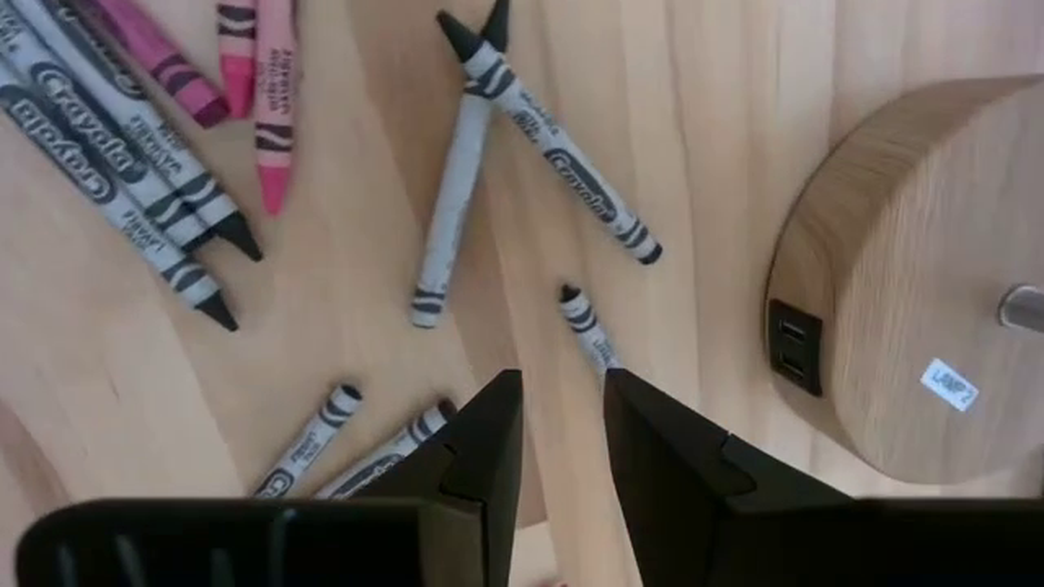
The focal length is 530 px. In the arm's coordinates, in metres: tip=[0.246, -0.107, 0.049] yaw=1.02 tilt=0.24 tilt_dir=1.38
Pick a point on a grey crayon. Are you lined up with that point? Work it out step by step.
Grey crayon: at (38, 119)
Where the gripper would land: (510, 306)
Error right in the picture ≈ -0.109 m
Error up in the picture ≈ 0.054 m
Picture right, in the arm's axes = (cos(yaw), sin(yaw)) = (cos(1.02), sin(1.02)) = (0.523, 0.852)
Picture up, in the arm's axes = (-sin(yaw), cos(yaw)) = (-0.852, 0.523)
Move = error right * picture right + error up * picture up = -0.109 * (0.523, 0.852) + 0.054 * (-0.852, 0.523) = (-0.103, -0.065) m
Goal = tip + move = (0.246, -0.107) + (-0.103, -0.065) = (0.143, -0.172) m
Distance to move = sqrt((-0.103)^2 + (-0.065)^2) = 0.122 m
Lined up (within 0.02 m)? 0.122 >= 0.02, so no
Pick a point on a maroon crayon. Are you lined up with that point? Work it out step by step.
Maroon crayon: at (180, 75)
Where the gripper would land: (510, 306)
Error right in the picture ≈ -0.080 m
Error up in the picture ≈ 0.063 m
Picture right, in the arm's axes = (cos(yaw), sin(yaw)) = (cos(1.02), sin(1.02)) = (0.523, 0.852)
Picture up, in the arm's axes = (-sin(yaw), cos(yaw)) = (-0.852, 0.523)
Move = error right * picture right + error up * picture up = -0.080 * (0.523, 0.852) + 0.063 * (-0.852, 0.523) = (-0.096, -0.035) m
Goal = tip + move = (0.246, -0.107) + (-0.096, -0.035) = (0.150, -0.142) m
Distance to move = sqrt((-0.096)^2 + (-0.035)^2) = 0.102 m
Lined up (within 0.02 m)? 0.102 >= 0.02, so no
